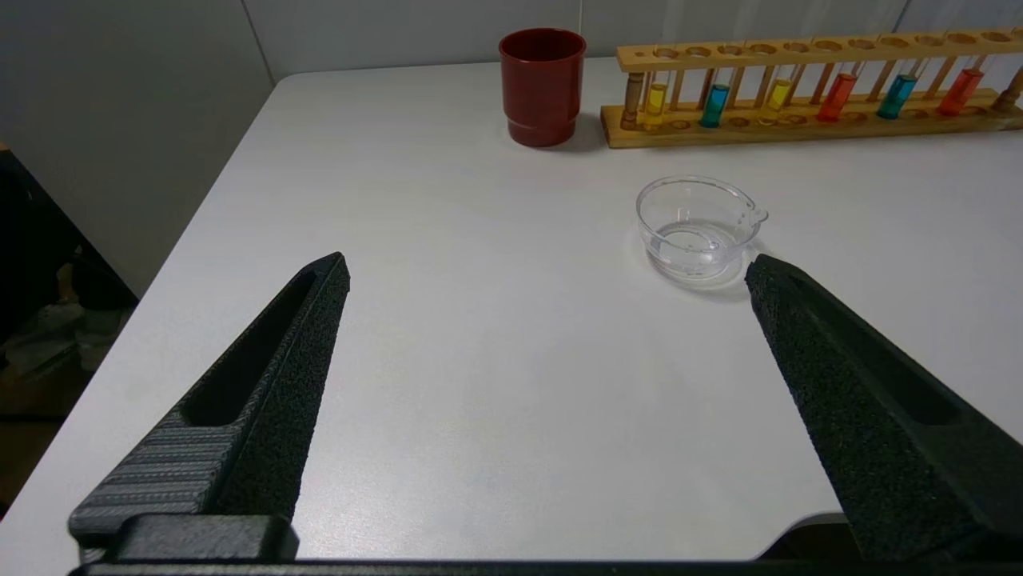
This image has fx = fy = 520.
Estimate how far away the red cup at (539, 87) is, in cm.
48.6
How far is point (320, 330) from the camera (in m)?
0.10
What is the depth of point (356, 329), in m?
0.36
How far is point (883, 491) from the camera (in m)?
0.08
